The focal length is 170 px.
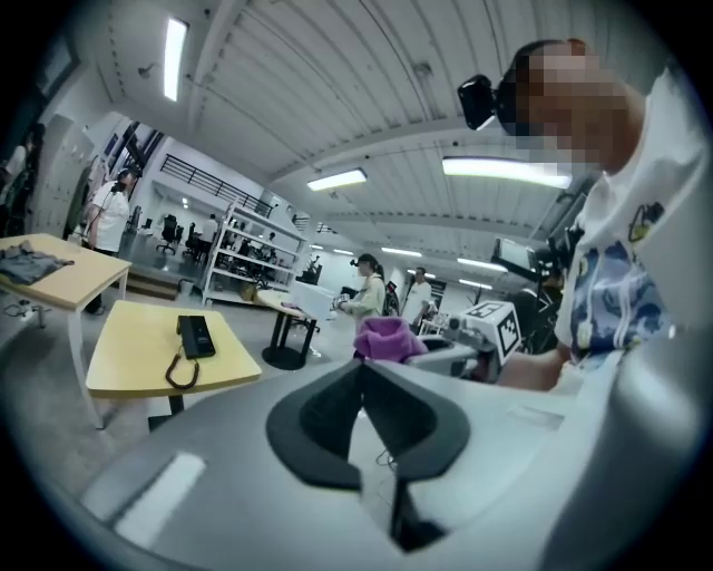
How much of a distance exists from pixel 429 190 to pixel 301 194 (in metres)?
2.936

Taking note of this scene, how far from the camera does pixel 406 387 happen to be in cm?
7.2

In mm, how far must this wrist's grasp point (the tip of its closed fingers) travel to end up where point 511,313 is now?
211

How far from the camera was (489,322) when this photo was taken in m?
0.173

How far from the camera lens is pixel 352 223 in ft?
14.282

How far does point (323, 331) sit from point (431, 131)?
3634 mm

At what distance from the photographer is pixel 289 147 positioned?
210.4 centimetres

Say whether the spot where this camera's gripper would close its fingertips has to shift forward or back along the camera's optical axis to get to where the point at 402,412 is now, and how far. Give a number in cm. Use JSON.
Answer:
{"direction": "back", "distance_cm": 3.9}

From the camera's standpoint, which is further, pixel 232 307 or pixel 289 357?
pixel 232 307

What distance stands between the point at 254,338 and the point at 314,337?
1.130 meters

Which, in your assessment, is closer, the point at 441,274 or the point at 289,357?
the point at 289,357

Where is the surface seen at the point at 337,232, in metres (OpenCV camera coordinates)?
(-0.612, -1.361, 4.901)

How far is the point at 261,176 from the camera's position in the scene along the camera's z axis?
9.925 ft

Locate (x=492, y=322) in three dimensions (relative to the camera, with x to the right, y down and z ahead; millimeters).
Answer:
(164, 54, 169)

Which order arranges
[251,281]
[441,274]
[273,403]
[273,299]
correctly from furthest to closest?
[441,274] → [251,281] → [273,299] → [273,403]

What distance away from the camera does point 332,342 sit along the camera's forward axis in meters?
3.002

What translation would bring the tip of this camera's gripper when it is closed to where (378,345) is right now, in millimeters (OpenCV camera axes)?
(13, 15, 55)

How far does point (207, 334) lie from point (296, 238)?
3740 millimetres

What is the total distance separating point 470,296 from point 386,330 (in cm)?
535.0

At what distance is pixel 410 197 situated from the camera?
105.15 inches

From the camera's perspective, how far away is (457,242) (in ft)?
11.937

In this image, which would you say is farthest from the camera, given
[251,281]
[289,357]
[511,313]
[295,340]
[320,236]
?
[320,236]

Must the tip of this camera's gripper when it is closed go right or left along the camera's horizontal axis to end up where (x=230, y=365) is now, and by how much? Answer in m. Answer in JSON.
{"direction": "left", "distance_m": 0.490}

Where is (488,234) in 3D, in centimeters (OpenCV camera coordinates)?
(253.9, -84.2, 274.2)

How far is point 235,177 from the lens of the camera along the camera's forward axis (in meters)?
6.249

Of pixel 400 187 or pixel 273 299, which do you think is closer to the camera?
pixel 273 299

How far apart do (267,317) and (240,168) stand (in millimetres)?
3080
